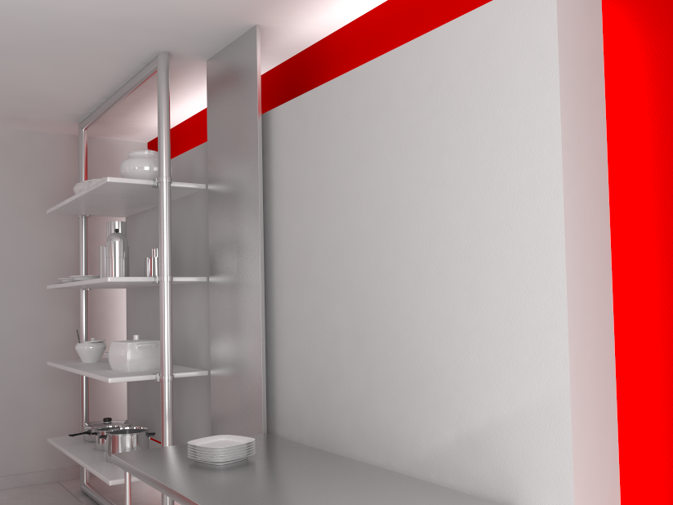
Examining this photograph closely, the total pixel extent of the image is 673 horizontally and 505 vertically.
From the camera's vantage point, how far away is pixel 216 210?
12.5 feet

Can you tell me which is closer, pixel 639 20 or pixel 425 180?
pixel 639 20

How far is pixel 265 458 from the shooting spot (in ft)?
9.19

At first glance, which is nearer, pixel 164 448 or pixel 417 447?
pixel 417 447

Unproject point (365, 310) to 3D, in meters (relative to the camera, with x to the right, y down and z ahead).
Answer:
(0.11, 0.22, 2.78)

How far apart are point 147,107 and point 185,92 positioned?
0.45 meters

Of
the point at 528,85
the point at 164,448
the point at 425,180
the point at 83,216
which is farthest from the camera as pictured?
the point at 83,216

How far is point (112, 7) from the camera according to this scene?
127 inches

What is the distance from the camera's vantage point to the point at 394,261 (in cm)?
264

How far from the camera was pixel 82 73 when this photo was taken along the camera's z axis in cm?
412

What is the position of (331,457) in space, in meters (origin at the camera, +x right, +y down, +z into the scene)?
(-0.02, 0.79, 2.79)

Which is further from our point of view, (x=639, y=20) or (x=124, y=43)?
(x=124, y=43)

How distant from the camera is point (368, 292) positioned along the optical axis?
109 inches

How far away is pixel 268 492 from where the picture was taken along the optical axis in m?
2.29

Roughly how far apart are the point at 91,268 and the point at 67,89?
5.35 feet

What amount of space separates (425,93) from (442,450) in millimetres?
1214

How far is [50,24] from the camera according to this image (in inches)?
134

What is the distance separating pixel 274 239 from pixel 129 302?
2245 millimetres

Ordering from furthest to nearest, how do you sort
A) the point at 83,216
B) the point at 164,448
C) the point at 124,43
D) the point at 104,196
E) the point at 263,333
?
1. the point at 83,216
2. the point at 104,196
3. the point at 124,43
4. the point at 263,333
5. the point at 164,448

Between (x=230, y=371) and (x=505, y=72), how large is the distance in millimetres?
2110

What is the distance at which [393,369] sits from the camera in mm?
2628

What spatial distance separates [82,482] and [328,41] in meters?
3.45

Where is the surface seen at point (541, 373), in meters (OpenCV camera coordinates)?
(0.58, 0.35, 2.05)
